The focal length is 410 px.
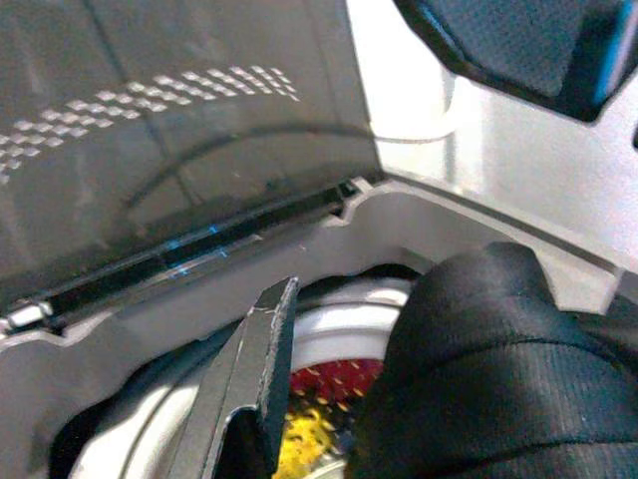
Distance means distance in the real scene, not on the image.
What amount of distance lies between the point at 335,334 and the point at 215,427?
0.386 m

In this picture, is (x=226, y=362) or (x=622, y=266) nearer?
(x=226, y=362)

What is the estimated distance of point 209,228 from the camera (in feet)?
1.242

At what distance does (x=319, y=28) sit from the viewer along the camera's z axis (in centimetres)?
37.7

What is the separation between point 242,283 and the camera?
1.139 ft

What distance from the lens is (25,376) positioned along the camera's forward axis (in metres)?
0.293

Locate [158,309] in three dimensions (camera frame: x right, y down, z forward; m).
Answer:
(-0.134, 0.057, 0.328)

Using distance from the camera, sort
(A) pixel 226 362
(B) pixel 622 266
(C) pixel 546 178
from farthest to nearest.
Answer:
(C) pixel 546 178
(B) pixel 622 266
(A) pixel 226 362

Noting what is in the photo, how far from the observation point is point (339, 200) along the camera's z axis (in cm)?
38.4

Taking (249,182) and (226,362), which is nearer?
(226,362)

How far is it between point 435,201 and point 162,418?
31.5 centimetres

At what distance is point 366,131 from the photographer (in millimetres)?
412

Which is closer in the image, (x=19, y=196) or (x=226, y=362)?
(x=226, y=362)

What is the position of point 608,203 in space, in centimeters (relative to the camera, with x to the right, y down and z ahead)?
(38.2, -4.9, 53.6)

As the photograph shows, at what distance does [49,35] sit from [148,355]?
254 mm

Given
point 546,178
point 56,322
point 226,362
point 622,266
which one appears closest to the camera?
point 226,362

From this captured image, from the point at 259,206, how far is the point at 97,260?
0.500 feet

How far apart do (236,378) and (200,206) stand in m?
0.325

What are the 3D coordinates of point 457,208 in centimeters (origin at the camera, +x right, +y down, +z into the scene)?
(11.3, -2.7, 34.1)

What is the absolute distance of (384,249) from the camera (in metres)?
0.382

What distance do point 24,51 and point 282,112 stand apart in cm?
20.0

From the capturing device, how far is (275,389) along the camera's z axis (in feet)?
0.257

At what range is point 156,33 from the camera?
0.324 meters
